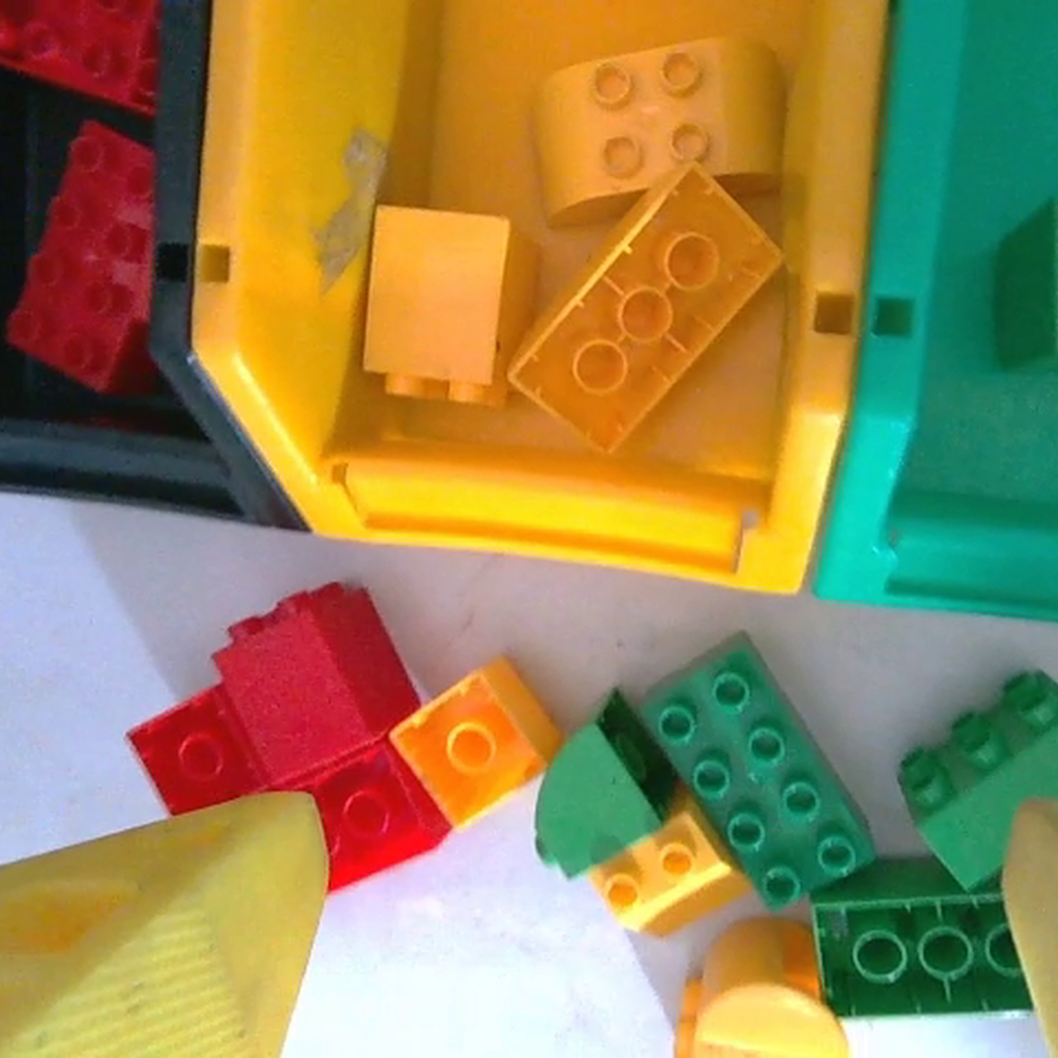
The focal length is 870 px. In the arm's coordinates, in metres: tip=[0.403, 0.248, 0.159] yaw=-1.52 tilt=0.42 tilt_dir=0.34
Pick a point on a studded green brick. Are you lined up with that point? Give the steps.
Studded green brick: at (911, 946)
Going straight down, the gripper lands at: (730, 618)
Offset right in the picture ≈ 0.048 m
Offset up in the picture ≈ -0.082 m
Picture right, in the arm's axes = (cos(yaw), sin(yaw)) = (cos(-1.52), sin(-1.52)) = (0.051, -0.999)
Picture up, in the arm's axes = (-sin(yaw), cos(yaw)) = (0.999, 0.051)
Move = offset right × picture right + offset up × picture up = 0.048 × (0.051, -0.999) + (-0.082) × (0.999, 0.051) = (-0.079, -0.052) m
Goal = tip + move = (0.403, 0.248) + (-0.079, -0.052) = (0.324, 0.196) m
Distance to move = √((-0.079)² + (-0.052)²) = 0.095 m
Lined up (within 0.02 m)? 0.095 ≥ 0.02, so no
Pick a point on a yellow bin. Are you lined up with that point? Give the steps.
Yellow bin: at (342, 100)
Going straight down, the gripper lands at: (730, 618)
Offset right in the picture ≈ -0.081 m
Offset up in the picture ≈ 0.117 m
Picture right, in the arm's axes = (cos(yaw), sin(yaw)) = (cos(-1.52), sin(-1.52)) = (0.051, -0.999)
Picture up, in the arm's axes = (-sin(yaw), cos(yaw)) = (0.999, 0.051)
Move = offset right × picture right + offset up × picture up = -0.081 × (0.051, -0.999) + 0.117 × (0.999, 0.051) = (0.113, 0.087) m
Goal = tip + move = (0.403, 0.248) + (0.113, 0.087) = (0.516, 0.335) m
Distance to move = √(0.113² + 0.087²) = 0.143 m
Lined up (within 0.02 m)? 0.143 ≥ 0.02, so no
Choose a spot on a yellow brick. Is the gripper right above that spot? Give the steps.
Yellow brick: at (450, 303)
Going straight down, the gripper lands at: (730, 618)
Offset right in the picture ≈ -0.063 m
Offset up in the picture ≈ 0.077 m
Picture right, in the arm's axes = (cos(yaw), sin(yaw)) = (cos(-1.52), sin(-1.52)) = (0.051, -0.999)
Picture up, in the arm's axes = (-sin(yaw), cos(yaw)) = (0.999, 0.051)
Move = offset right × picture right + offset up × picture up = -0.063 × (0.051, -0.999) + 0.077 × (0.999, 0.051) = (0.074, 0.067) m
Goal = tip + move = (0.403, 0.248) + (0.074, 0.067) = (0.477, 0.315) m
Distance to move = √(0.074² + 0.067²) = 0.100 m
Lined up (within 0.02 m)? 0.100 ≥ 0.02, so no
